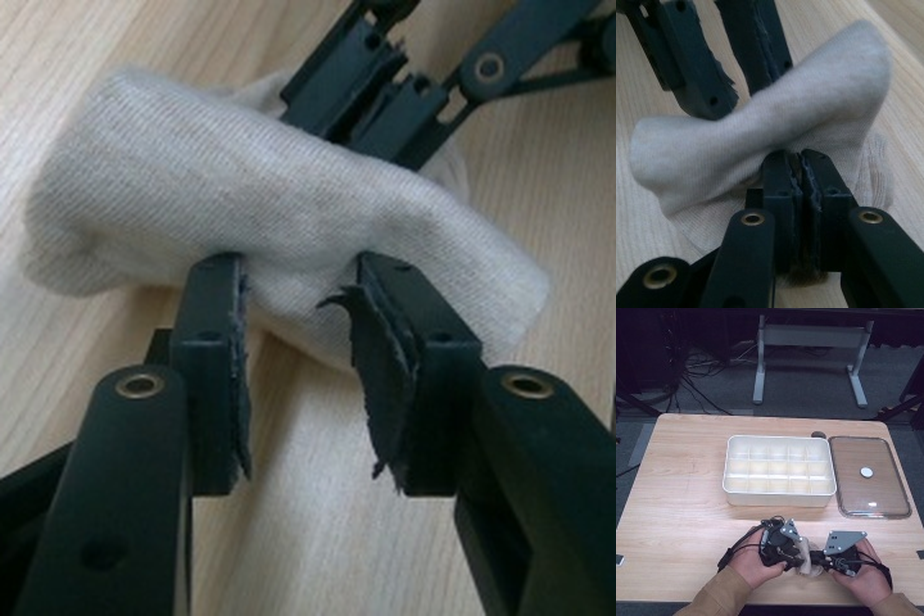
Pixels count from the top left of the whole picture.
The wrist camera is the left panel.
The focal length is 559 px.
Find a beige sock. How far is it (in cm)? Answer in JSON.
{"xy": [281, 224], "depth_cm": 9.0}
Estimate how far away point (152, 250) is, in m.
0.092
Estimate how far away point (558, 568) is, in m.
0.052
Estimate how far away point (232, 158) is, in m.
0.090
